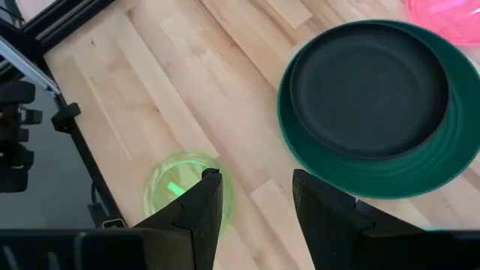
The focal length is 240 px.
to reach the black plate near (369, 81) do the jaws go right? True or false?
True

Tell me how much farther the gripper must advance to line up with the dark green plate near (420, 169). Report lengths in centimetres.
About 17.9 cm along the axis.

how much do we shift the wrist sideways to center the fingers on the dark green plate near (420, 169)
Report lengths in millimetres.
About 220 mm right, I think.

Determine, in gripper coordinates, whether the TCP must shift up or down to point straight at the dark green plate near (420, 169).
The gripper should go down.

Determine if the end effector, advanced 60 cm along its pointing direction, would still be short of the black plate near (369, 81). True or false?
False

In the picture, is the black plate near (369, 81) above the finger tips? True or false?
True.

